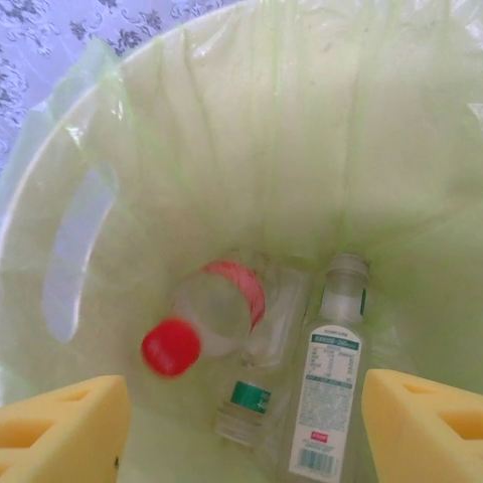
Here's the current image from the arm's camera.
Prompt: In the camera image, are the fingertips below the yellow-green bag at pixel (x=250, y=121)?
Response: Yes

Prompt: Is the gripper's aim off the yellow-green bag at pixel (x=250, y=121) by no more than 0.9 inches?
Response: No

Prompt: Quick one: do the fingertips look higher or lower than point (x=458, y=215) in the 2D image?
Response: Lower

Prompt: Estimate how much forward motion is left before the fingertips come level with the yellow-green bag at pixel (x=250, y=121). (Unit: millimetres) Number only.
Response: 186

